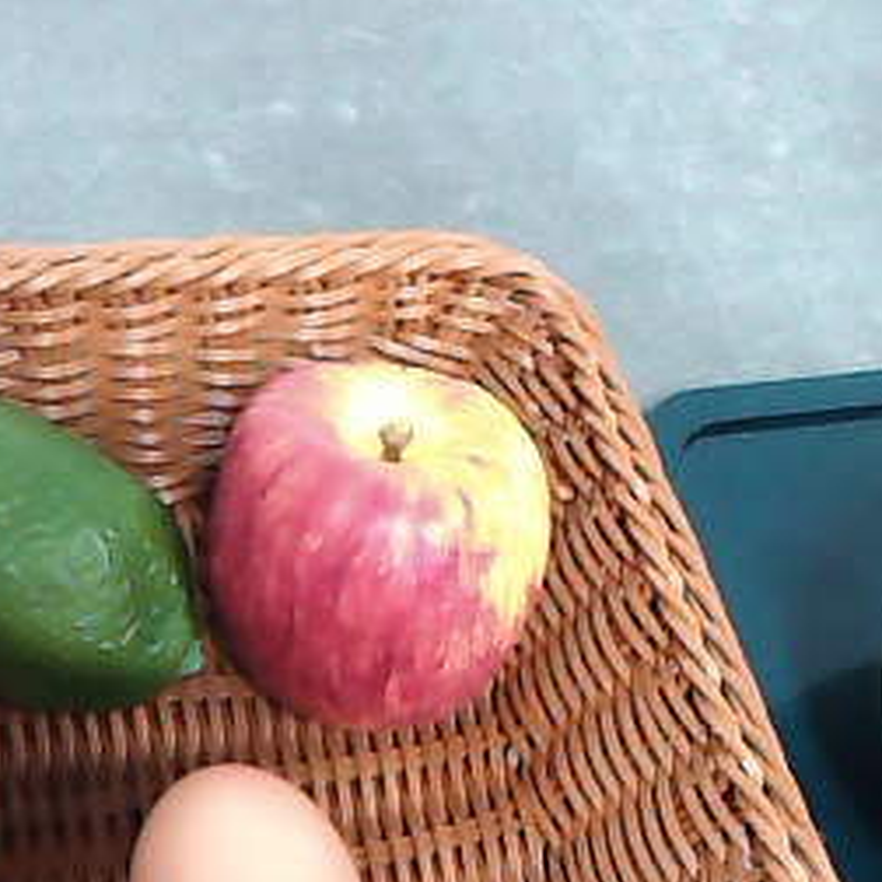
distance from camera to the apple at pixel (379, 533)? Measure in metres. about 0.300 metres
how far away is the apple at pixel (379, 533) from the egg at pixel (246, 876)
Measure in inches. about 2.7 inches
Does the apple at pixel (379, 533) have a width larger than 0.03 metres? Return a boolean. true
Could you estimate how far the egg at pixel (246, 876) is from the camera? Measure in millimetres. about 291 millimetres
